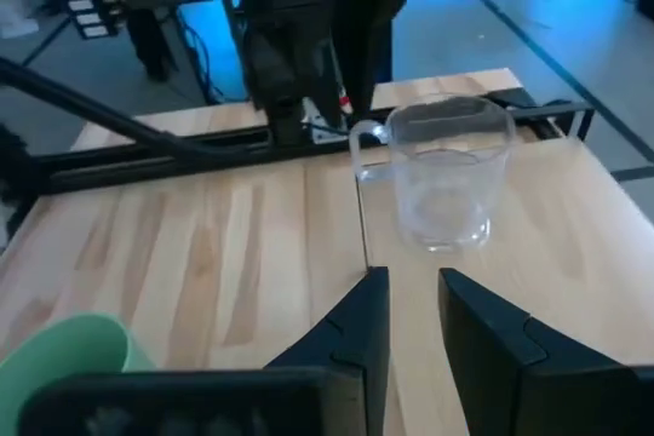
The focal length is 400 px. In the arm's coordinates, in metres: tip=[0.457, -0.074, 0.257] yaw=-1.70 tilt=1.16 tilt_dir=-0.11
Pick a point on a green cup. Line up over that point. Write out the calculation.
Green cup: pixel (85, 345)
Spot straight below the gripper: (419, 426)
Offset right in the image ≈ -0.238 m
Offset up in the image ≈ 0.072 m
Image right, in the arm's axes = (cos(yaw), sin(yaw)) = (cos(-1.70), sin(-1.70)) = (-0.129, -0.992)
Image up, in the arm's axes = (-sin(yaw), cos(yaw)) = (0.992, -0.129)
Move = offset right × image right + offset up × image up = -0.238 × (-0.129, -0.992) + 0.072 × (0.992, -0.129) = (0.102, 0.227) m
Goal = tip + move = (0.457, -0.074) + (0.102, 0.227) = (0.559, 0.153) m
Distance to move = √(0.102² + 0.227²) = 0.249 m
Lined up before moving (within 0.02 m)? 0.249 ≥ 0.02, so no
